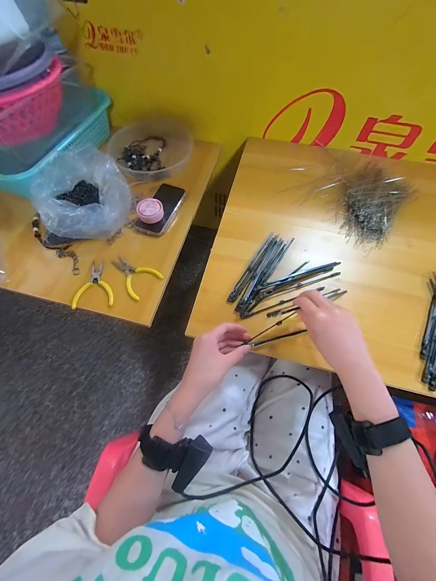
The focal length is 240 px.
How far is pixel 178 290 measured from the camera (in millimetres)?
1000

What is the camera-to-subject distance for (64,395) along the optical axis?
2.859 feet

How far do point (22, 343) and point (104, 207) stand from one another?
30.42 inches

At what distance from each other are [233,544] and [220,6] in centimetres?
104.5

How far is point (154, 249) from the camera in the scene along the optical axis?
0.562 m

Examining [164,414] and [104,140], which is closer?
[164,414]

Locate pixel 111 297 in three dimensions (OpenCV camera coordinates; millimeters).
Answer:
(-219, 15, 500)

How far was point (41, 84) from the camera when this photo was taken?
0.500 metres

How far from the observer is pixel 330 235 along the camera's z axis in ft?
1.752

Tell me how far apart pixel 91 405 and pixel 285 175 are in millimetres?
957

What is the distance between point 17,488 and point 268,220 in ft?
3.534

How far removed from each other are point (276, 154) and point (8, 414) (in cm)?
119.6

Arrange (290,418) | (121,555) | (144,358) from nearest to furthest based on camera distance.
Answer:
1. (121,555)
2. (290,418)
3. (144,358)

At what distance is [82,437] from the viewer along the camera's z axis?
814 millimetres

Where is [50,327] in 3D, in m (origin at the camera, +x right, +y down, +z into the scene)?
(-0.666, 0.147, 0.972)

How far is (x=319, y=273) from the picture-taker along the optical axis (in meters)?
0.488

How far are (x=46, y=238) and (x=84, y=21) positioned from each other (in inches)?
19.74

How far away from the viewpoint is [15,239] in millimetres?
569

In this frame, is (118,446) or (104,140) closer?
(118,446)

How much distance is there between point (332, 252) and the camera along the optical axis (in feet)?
1.681

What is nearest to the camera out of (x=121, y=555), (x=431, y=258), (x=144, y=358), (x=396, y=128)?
(x=121, y=555)

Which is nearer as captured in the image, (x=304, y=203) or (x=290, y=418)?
(x=290, y=418)

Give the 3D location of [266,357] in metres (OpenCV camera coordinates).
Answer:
(0.104, 0.143, 0.523)
